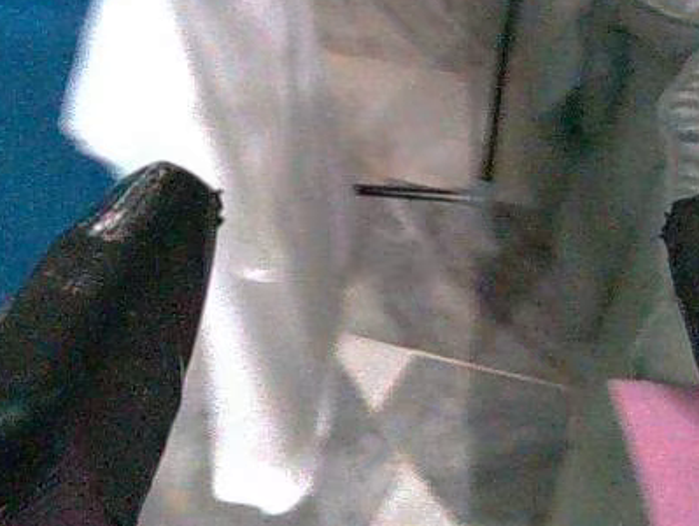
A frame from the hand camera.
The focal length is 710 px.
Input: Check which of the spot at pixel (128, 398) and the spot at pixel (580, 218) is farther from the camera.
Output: The spot at pixel (580, 218)
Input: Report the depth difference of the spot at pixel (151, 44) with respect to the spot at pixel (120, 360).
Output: 0.322 m
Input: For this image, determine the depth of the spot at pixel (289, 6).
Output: 0.494 m
